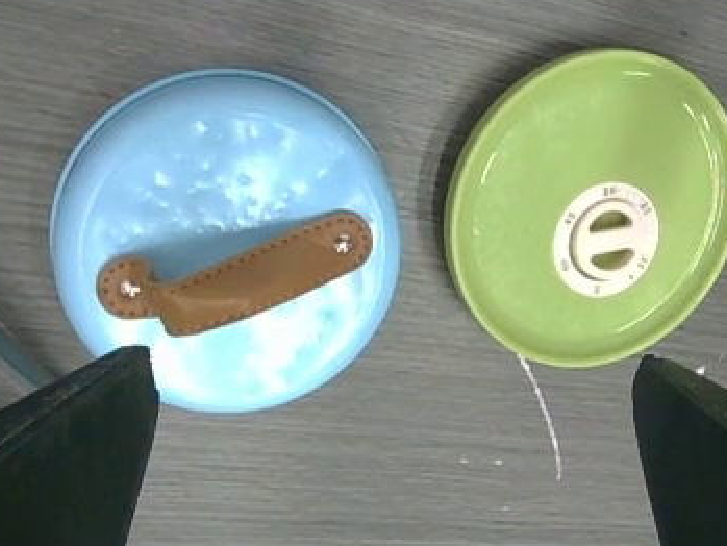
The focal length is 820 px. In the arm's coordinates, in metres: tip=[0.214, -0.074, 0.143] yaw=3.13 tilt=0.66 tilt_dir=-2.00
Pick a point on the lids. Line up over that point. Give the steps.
Lids: pixel (226, 236)
Spot straight below the gripper: (291, 236)
Offset right in the picture: about -0.019 m
Offset up in the picture: about 0.000 m
Picture right, in the arm's axes = (cos(yaw), sin(yaw)) = (cos(3.13), sin(3.13)) = (-1.000, 0.012)
Picture up, in the arm's axes = (-sin(yaw), cos(yaw)) = (-0.012, -1.000)
Move = offset right * picture right + offset up * picture up = -0.019 * (-1.000, 0.012) + 0.000 * (-0.012, -1.000) = (0.019, 0.000) m
Target = tip + move = (0.214, -0.074) + (0.019, 0.000) = (0.233, -0.074) m
Distance to move = sqrt(0.019^2 + 0.000^2) = 0.019 m
Already lined up (within 0.02 m)? 0.019 < 0.02, so yes
